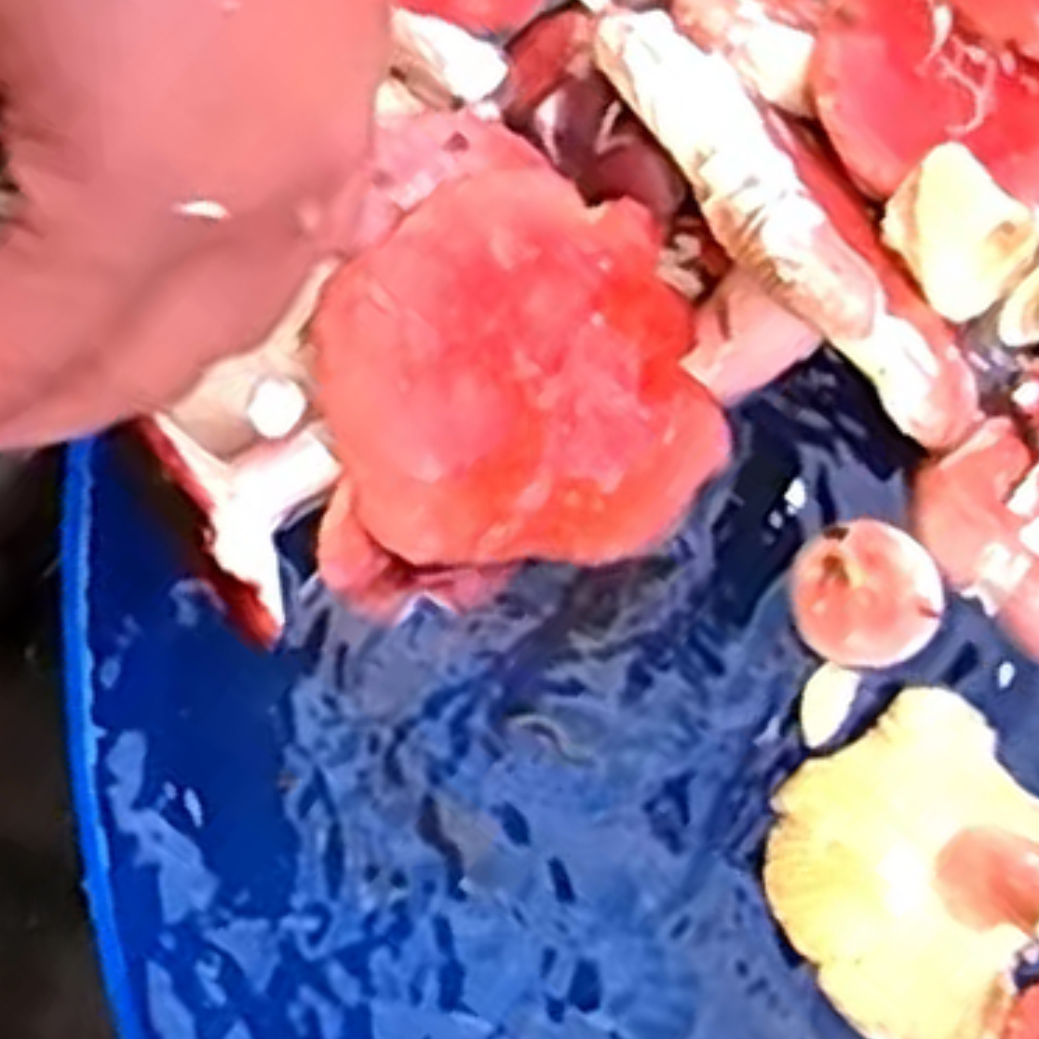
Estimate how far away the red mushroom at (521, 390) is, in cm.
37.4
